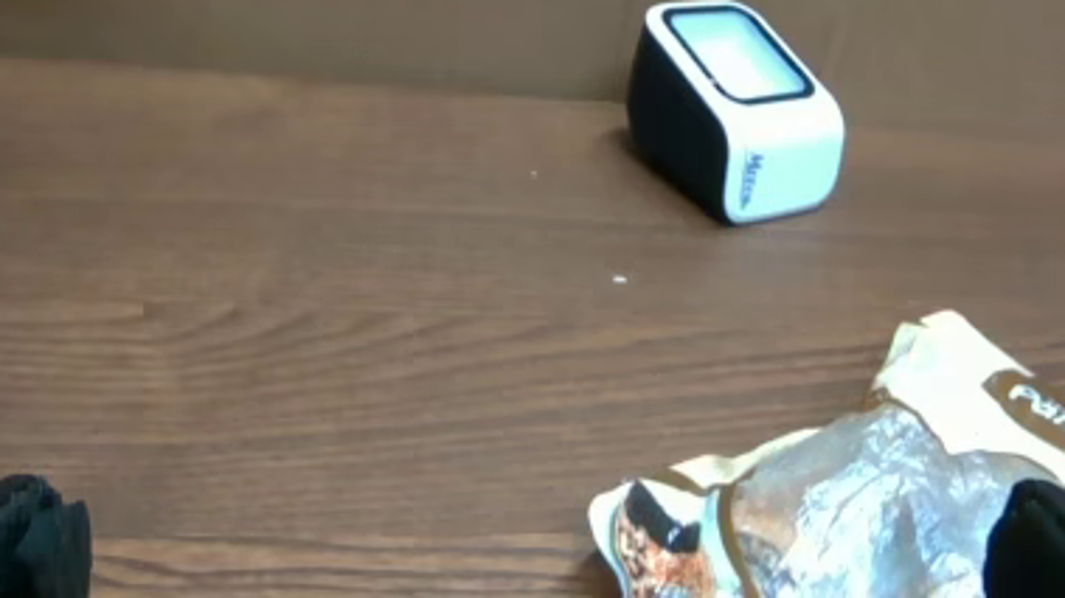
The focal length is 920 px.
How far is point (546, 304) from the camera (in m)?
0.426
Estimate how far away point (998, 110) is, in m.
0.675
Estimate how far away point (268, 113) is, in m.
0.566
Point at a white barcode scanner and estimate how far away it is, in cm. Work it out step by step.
Position in the image: (737, 124)
Edges: (644, 21), (810, 209)
Apparent span = sqrt((810 - 644)**2 + (209 - 21)**2) = 251 px
Physical span ~ 14.5 cm
Distance = focal length * physical span / apparent span = 920 * 14.5 / 251 = 53.1 cm
